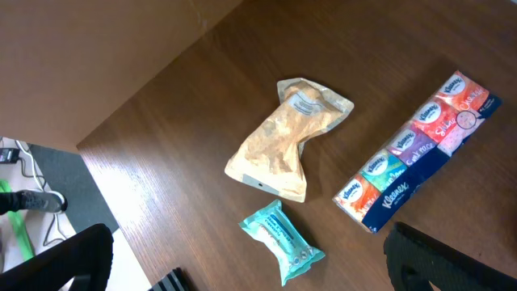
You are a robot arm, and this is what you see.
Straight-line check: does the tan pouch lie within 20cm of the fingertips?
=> no
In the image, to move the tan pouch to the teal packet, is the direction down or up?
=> down
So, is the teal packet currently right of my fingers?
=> yes
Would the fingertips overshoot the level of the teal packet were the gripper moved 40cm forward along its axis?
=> yes
